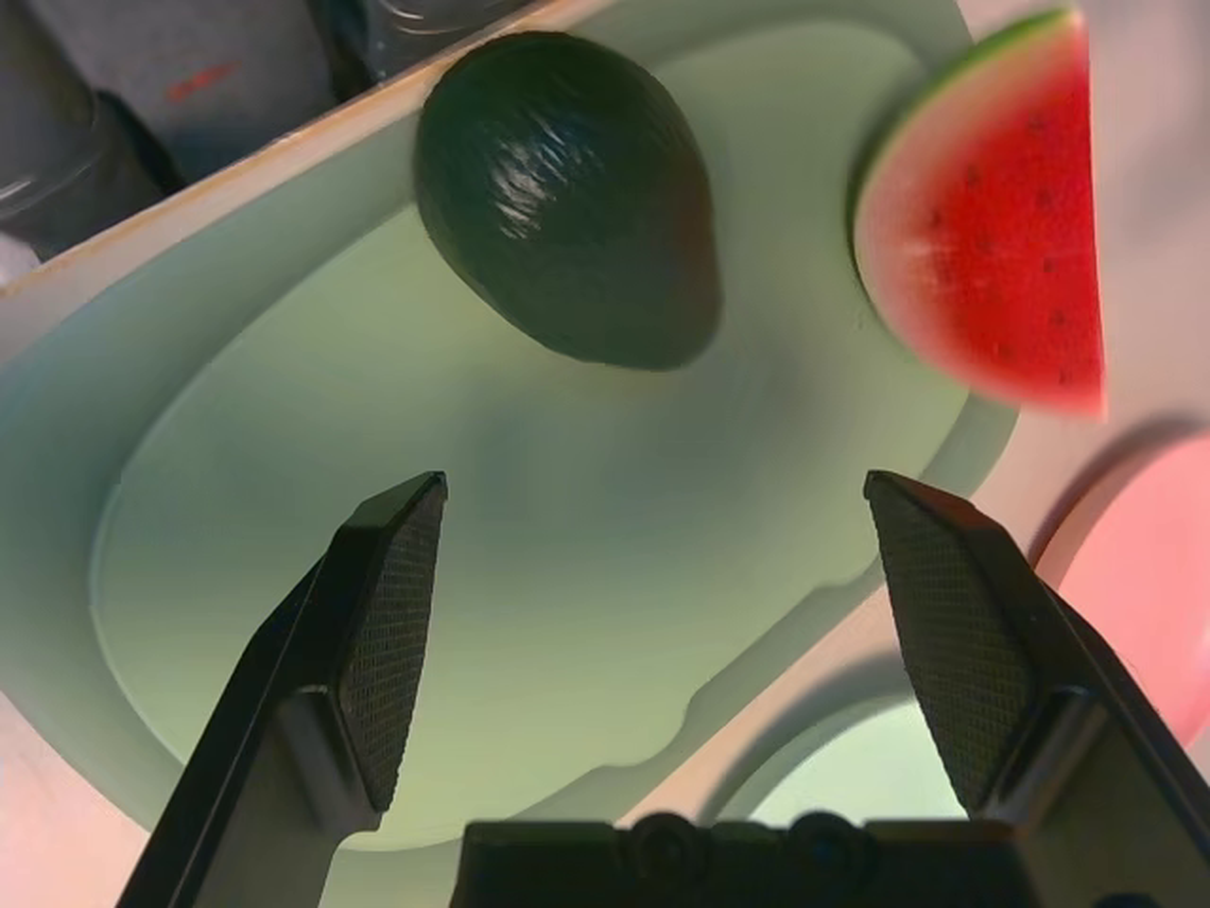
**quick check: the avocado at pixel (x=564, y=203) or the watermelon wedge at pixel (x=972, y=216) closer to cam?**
avocado

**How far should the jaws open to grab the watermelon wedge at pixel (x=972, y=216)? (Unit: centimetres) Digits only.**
7

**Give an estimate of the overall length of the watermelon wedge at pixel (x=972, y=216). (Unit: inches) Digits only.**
4

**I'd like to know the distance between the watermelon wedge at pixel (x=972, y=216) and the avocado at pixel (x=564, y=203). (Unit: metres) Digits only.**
0.14

